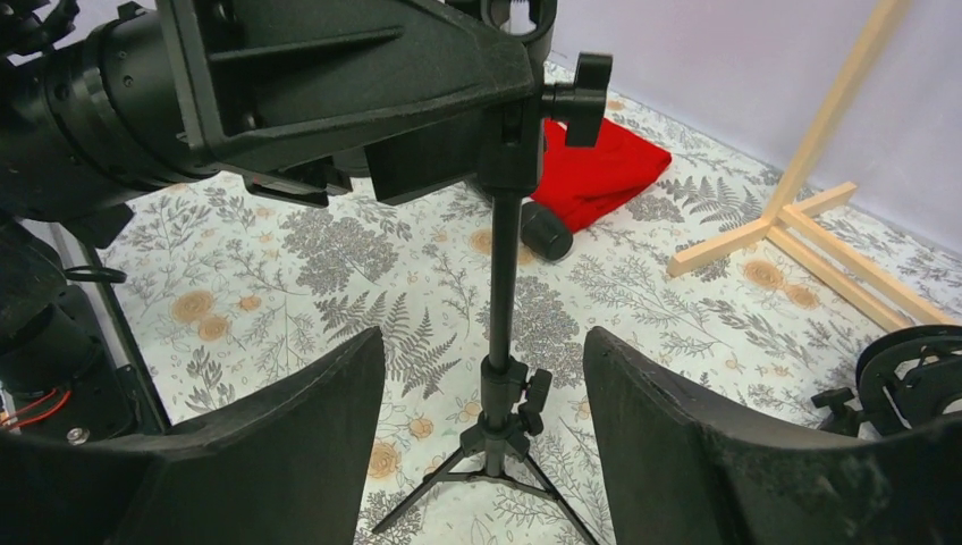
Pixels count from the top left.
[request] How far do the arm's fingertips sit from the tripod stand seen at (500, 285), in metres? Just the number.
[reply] 0.052
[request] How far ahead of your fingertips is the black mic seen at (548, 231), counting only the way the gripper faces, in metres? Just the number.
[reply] 0.269
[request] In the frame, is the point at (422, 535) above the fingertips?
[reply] no
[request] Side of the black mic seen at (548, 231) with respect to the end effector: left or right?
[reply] right
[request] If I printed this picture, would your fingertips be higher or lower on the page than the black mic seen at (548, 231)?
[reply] lower
